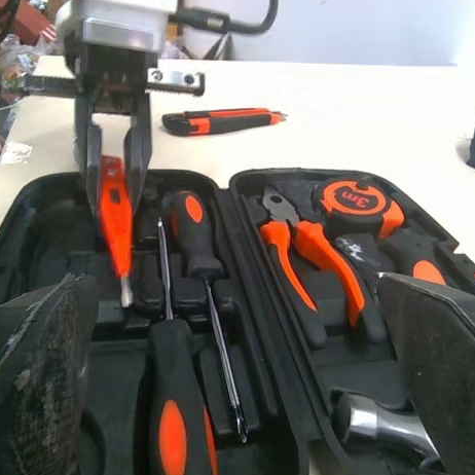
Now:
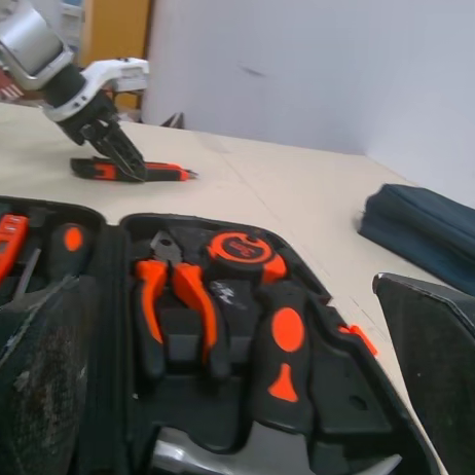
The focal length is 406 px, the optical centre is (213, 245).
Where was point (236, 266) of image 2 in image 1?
[356, 219]
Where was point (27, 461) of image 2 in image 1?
on the gripper
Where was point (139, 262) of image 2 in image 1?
[262, 226]
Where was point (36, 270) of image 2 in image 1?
[169, 246]
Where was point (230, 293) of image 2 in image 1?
[358, 249]
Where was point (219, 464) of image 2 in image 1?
[408, 424]
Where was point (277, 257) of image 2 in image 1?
[393, 204]
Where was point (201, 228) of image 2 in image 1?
[306, 180]
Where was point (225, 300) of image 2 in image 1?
[356, 257]
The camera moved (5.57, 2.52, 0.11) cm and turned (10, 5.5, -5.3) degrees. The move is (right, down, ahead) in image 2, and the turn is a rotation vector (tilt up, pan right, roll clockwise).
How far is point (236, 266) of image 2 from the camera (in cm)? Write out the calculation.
Same point in image 1: (356, 219)
Lens distortion: small
Without the rotation = (356, 219) rotated by (-10, -5.5, 5.3) degrees = (313, 301)
Shift in x = 313 - 236 = 77 px
Pixels from centre = 313 - 213 = 100 px
Depth = (focal length × move right - pixels from centre × move ahead) / shift = (406 × 5.57 - 100 × 0.11) / 77 = (2261.42 - 11) / 77 = 2250.42 / 77 = 29.2 cm
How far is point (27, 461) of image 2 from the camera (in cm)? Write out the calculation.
Same point in image 1: it moves with the camera, so can't triangulate
Estimated depth ≈ 6.1 cm
